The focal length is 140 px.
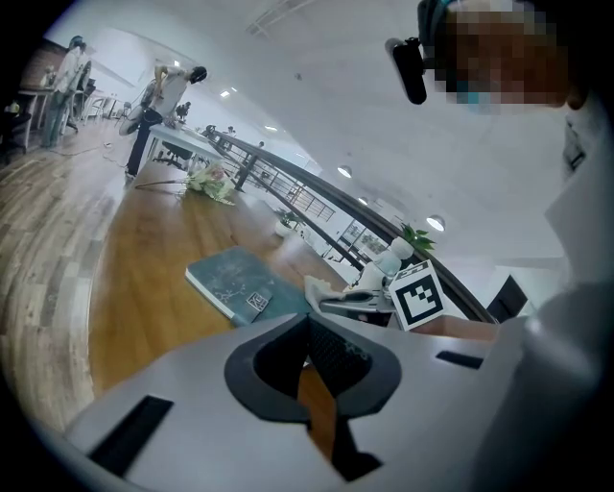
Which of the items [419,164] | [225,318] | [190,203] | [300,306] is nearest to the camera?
[225,318]

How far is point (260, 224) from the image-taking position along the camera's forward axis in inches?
18.67

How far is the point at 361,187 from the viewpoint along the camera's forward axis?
5.30 metres

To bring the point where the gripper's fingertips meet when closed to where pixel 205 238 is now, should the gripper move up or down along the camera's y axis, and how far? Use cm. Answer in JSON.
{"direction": "up", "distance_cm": 6.4}

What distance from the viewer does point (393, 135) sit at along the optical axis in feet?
8.51

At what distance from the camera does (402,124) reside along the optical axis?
217.6 cm

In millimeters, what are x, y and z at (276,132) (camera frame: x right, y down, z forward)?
(-956, -3705, 4057)

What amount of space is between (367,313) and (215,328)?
205mm

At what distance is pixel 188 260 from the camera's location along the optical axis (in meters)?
0.18

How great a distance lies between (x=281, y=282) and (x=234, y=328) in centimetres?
12.5

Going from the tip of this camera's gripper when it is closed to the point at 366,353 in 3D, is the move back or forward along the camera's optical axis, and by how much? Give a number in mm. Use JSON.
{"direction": "back", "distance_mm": 58}

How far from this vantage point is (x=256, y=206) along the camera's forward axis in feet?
2.01

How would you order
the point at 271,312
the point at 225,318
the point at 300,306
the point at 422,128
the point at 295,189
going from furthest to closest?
the point at 295,189
the point at 422,128
the point at 300,306
the point at 271,312
the point at 225,318

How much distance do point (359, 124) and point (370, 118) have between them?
42.0 cm

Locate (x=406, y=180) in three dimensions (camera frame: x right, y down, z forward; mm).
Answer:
(2838, -1816, 3440)

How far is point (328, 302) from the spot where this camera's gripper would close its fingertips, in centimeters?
14.4

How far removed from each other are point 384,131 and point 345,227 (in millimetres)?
4093

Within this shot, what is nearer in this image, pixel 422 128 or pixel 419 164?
pixel 422 128

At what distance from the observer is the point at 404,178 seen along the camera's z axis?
135.61 inches

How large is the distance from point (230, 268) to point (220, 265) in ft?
0.06

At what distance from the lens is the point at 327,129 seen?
12.218 feet

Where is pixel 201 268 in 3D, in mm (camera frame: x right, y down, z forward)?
(-144, 34, 176)

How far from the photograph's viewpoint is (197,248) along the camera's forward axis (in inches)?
8.48

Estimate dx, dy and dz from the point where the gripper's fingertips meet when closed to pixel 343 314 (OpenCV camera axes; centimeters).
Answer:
(5.4, 6.0, 10.8)

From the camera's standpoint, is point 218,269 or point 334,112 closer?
point 218,269

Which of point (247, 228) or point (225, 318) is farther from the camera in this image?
point (247, 228)

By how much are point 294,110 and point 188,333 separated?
188.20 inches
